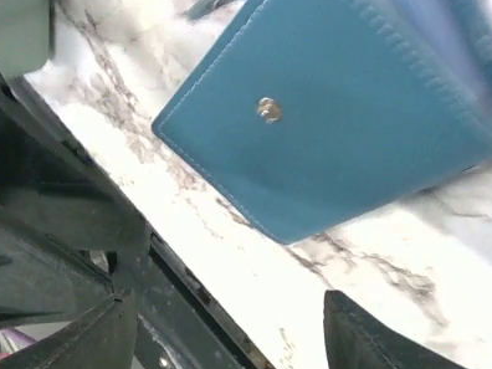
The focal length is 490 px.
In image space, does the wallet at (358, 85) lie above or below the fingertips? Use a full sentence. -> In the image, the wallet at (358, 85) is above the fingertips.
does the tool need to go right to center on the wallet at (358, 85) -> yes
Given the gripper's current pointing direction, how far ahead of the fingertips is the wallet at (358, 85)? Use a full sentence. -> The forward offset of the wallet at (358, 85) from the gripper's fingertips along the tool axis is 3.5 cm.
